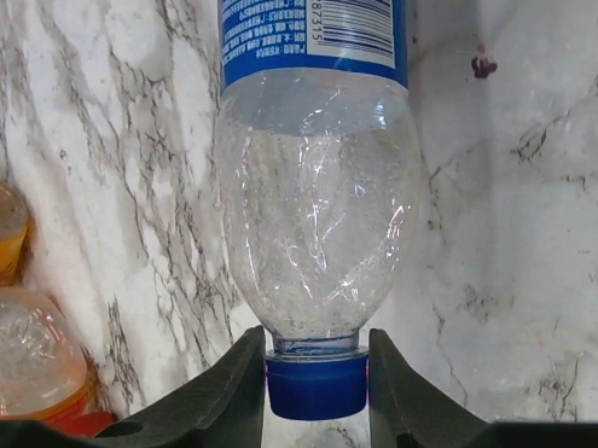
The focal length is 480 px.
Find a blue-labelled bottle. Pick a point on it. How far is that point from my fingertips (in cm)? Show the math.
Where the fingertips would meet: at (318, 341), depth ≈ 14.9 cm
Blue-labelled bottle: at (318, 161), depth ≈ 12.2 cm
Forward = object depth - fingertip depth = 12.2 - 14.9 = -2.7 cm
Right of the fingertips ≈ 0.1 cm
Down from the fingertips ≈ -5.0 cm
Total distance = √(forward² + right² + down²) = √((-2.7)² + 0.1² + (-5.0)²) = 5.7 cm
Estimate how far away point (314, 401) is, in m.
0.129
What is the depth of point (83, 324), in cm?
33.0
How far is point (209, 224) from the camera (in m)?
0.253
